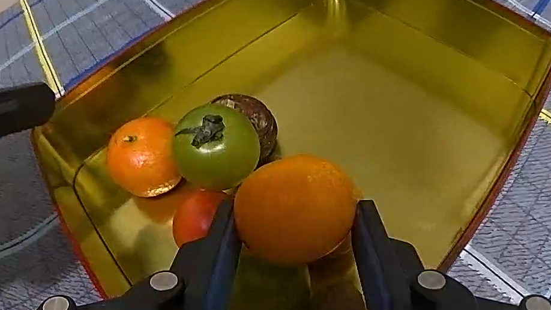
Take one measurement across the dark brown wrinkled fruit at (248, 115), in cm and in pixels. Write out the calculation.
Real size ≈ 3.4 cm
Opposite edges: (230, 93), (274, 147)
Apparent size = √((274 - 230)² + (147 - 93)²) = 70 px
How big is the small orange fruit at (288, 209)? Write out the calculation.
Real size ≈ 3.6 cm
Opposite edges: (234, 209), (355, 209)
Apparent size = 355 - 234 = 121 px
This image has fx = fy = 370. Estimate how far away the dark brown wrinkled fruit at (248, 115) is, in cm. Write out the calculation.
Depth = focal length · real size / apparent size = 370 · 3.4 / 70 = 18.0 cm
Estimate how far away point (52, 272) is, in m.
0.149
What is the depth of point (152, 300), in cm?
6.8
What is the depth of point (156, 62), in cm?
19.8
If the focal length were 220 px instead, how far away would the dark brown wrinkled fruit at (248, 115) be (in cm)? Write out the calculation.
Depth = focal length · real size / apparent size = 220 · 3.4 / 70 = 10.7 cm
